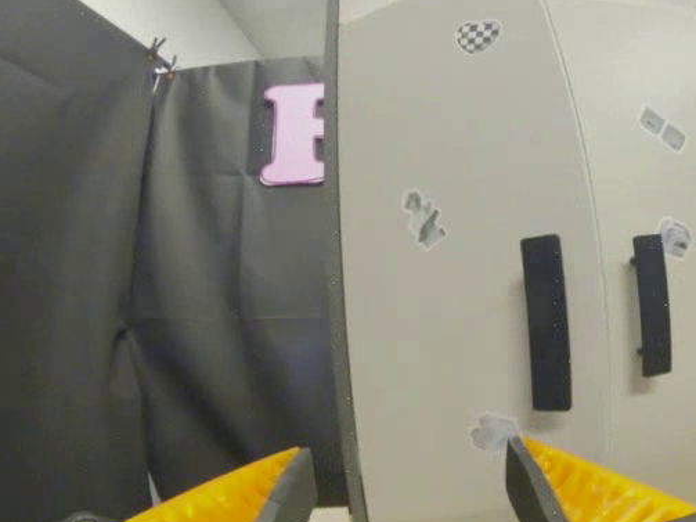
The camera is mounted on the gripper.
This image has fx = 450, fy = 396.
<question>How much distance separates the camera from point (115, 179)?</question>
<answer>Roughly 83 centimetres.</answer>
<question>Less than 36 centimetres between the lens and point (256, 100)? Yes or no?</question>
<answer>No.</answer>
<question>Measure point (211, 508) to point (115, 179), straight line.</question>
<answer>Roughly 90 centimetres.</answer>
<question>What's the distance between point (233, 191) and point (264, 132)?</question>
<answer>Roughly 15 centimetres.</answer>
